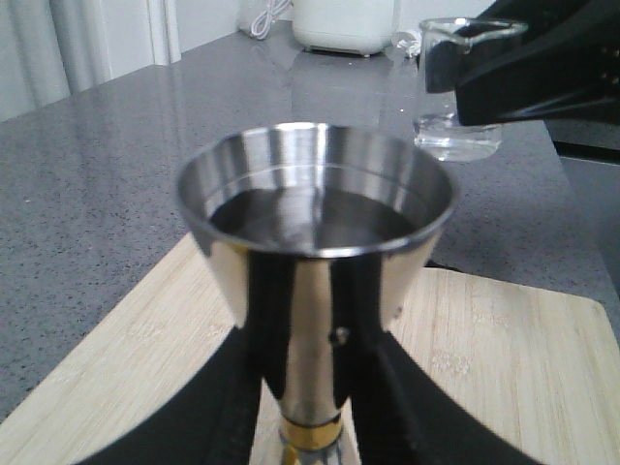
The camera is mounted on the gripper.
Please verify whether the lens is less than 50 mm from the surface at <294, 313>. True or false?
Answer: false
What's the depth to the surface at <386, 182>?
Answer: around 99 mm
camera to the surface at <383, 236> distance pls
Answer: around 99 mm
